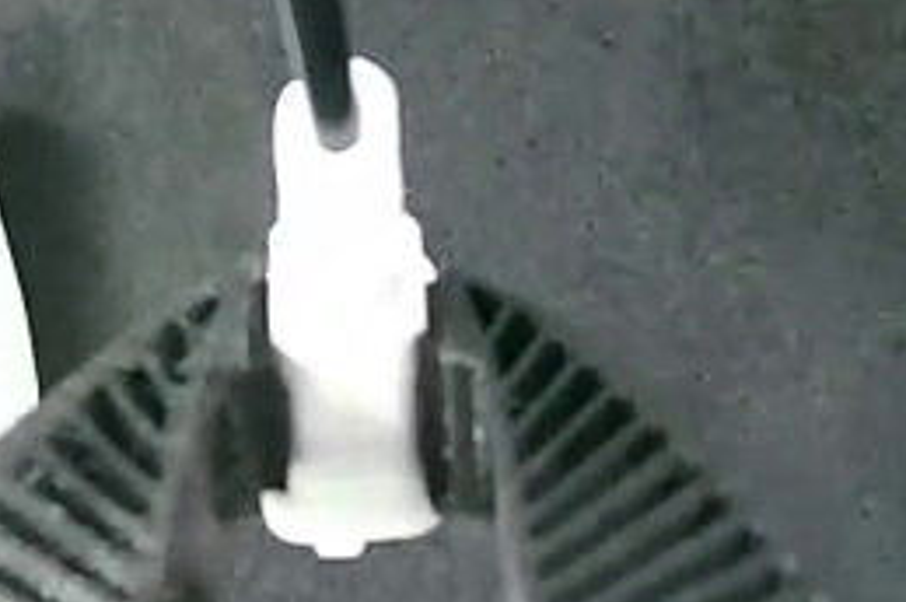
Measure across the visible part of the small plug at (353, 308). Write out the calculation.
Physical span ≈ 1.3 cm
Edge pixels: (267, 308), (428, 308)
Apparent span = 428 - 267 = 161 px
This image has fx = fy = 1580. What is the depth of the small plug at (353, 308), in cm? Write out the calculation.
Distance = focal length · physical span / apparent span = 1580 · 1.3 / 161 = 12.8 cm
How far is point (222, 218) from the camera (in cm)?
20.4
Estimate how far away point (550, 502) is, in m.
0.103
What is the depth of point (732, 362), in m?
0.181
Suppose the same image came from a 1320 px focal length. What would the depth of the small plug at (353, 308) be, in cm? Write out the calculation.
Distance = focal length · physical span / apparent span = 1320 · 1.3 / 161 = 10.7 cm
